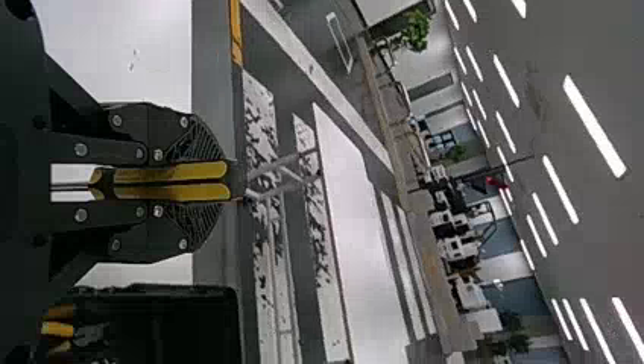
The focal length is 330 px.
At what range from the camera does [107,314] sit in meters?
0.41

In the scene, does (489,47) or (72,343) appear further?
(489,47)

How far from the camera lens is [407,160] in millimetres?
7511

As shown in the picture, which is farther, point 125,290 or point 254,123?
point 254,123

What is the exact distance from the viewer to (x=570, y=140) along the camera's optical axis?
4321 mm

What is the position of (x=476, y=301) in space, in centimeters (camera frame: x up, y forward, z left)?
(-288.5, 783.5, -355.7)

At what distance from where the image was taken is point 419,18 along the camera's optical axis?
23.694 ft

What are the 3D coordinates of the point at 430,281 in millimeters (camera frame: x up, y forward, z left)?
(-1968, 6411, -2014)

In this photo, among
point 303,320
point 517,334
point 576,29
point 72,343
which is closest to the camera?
point 72,343

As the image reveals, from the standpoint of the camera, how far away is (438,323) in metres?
5.87

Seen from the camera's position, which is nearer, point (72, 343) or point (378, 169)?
point (72, 343)

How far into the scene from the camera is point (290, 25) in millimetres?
3886

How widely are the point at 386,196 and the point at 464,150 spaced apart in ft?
17.46

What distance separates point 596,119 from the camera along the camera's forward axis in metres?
3.44

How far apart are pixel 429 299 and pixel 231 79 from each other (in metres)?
5.27

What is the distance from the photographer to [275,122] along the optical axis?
274.3 cm

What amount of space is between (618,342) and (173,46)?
24.063 feet

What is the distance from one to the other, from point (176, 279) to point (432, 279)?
656.3 centimetres

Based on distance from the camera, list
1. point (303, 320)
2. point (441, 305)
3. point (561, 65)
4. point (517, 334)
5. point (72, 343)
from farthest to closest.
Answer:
1. point (517, 334)
2. point (441, 305)
3. point (561, 65)
4. point (303, 320)
5. point (72, 343)

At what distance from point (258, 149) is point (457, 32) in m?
7.42

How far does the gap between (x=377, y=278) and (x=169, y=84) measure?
1.15 meters

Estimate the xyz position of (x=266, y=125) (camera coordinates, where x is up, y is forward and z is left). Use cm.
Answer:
(43.5, 258.8, 47.4)

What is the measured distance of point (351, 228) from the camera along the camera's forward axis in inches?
54.55
